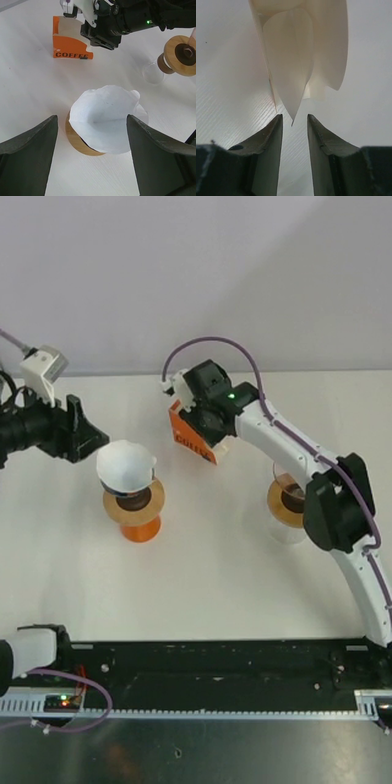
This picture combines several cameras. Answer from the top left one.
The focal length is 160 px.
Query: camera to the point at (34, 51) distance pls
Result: 48.8 cm
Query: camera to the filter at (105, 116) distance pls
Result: 27.8 cm
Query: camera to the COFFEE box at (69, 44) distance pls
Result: 43.2 cm
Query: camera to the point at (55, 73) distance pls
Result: 48.5 cm
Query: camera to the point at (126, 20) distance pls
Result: 27.8 cm
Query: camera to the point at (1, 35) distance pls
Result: 47.8 cm
